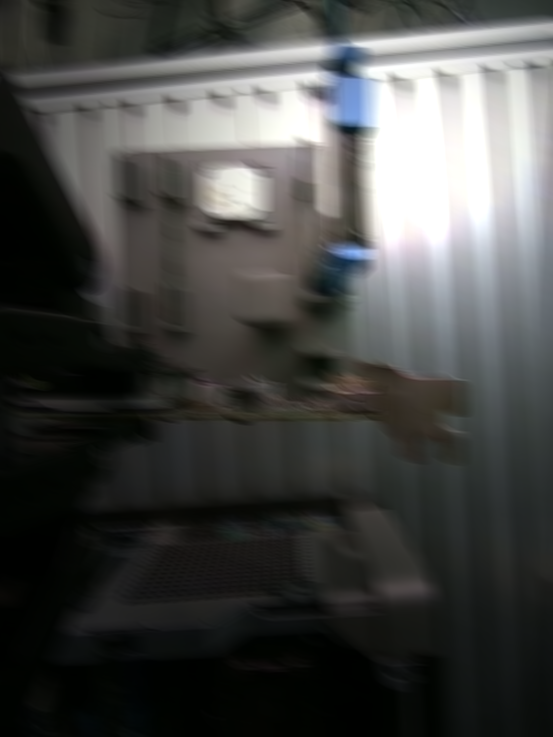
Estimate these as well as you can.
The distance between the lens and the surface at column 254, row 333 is 39.7 centimetres.
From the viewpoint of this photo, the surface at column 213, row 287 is 39.7 centimetres away.
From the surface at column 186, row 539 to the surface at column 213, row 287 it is 21.0 centimetres.
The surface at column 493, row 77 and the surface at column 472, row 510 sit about 38.6 centimetres from each other.
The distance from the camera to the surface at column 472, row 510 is 39.9 centimetres.
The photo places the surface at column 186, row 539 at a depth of 35.3 centimetres.
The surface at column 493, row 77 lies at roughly 39.9 centimetres from the camera.
